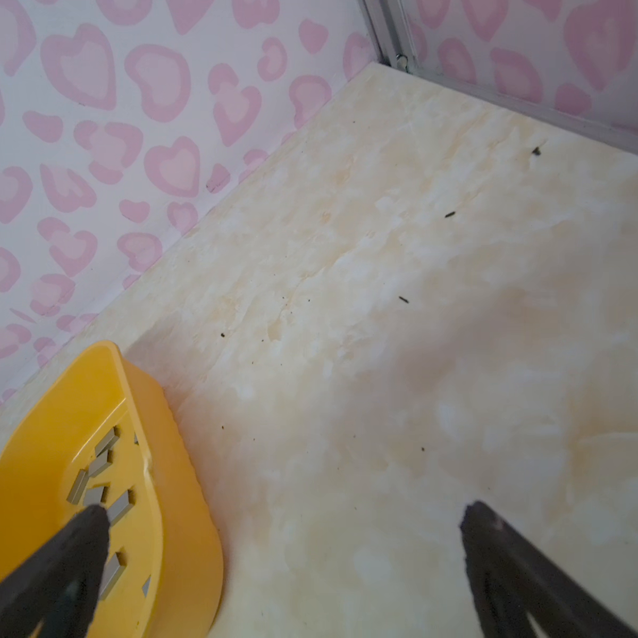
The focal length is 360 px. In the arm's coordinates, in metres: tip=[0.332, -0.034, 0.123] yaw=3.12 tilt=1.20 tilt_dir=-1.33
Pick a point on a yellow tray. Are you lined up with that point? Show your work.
Yellow tray: pixel (102, 395)
Going straight down, the gripper lands at: (415, 561)
Offset right in the image ≈ -0.262 m
Offset up in the image ≈ 0.142 m
Image right, in the arm's axes = (cos(yaw), sin(yaw)) = (cos(3.12), sin(3.12)) = (-1.000, 0.022)
Image up, in the arm's axes = (-sin(yaw), cos(yaw)) = (-0.022, -1.000)
Move = offset right × image right + offset up × image up = -0.262 × (-1.000, 0.022) + 0.142 × (-0.022, -1.000) = (0.259, -0.148) m
New position = tip + move = (0.332, -0.034) + (0.259, -0.148) = (0.591, -0.182) m
Length of the move = √(0.259² + (-0.148)²) = 0.298 m
Lined up (within 0.02 m)? 0.298 ≥ 0.02, so no
